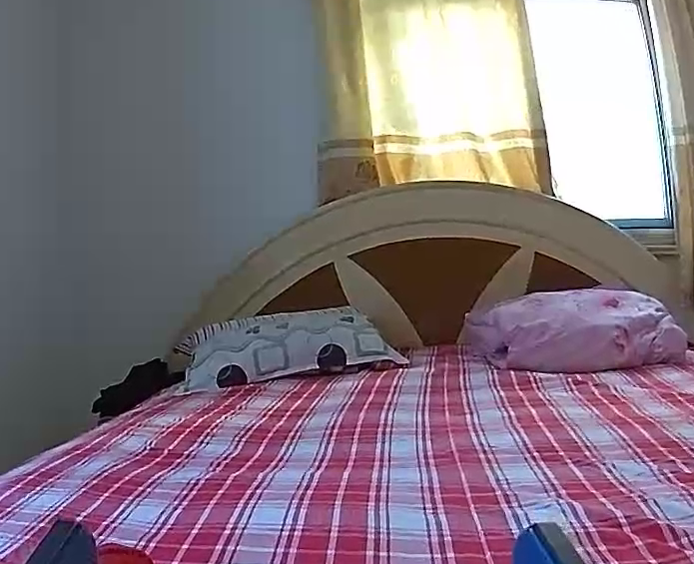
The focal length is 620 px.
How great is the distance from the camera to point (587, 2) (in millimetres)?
2046

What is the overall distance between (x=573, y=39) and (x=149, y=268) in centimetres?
179.8

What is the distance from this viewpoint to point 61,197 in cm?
225.0

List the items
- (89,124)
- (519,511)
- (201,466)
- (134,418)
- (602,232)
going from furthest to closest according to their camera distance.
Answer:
(89,124) > (602,232) > (134,418) > (201,466) > (519,511)

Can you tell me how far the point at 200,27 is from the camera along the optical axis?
2.185 m

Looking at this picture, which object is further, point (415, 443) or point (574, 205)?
point (574, 205)

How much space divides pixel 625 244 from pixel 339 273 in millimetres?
972

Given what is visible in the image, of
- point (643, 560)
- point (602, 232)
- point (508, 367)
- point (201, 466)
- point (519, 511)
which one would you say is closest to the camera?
point (643, 560)

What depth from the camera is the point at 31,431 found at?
1.939 m

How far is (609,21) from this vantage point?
6.667 feet

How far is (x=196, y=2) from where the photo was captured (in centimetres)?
218.1

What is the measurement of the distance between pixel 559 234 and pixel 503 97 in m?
0.506

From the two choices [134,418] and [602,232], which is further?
[602,232]

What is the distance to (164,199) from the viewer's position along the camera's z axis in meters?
2.205

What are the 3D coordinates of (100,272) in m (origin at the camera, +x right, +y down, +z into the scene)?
(-0.942, -0.054, 2.228)

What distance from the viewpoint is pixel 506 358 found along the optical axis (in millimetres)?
1530

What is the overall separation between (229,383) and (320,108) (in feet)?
3.510

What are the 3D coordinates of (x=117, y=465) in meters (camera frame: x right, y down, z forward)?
(-0.376, 0.296, 0.923)

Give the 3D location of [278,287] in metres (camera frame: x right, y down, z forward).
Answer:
(-0.235, 0.020, 2.094)

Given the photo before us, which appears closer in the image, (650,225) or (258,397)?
(258,397)

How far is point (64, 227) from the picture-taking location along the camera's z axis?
7.377 ft

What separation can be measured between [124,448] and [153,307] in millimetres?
1228

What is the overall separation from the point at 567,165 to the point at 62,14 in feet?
6.901
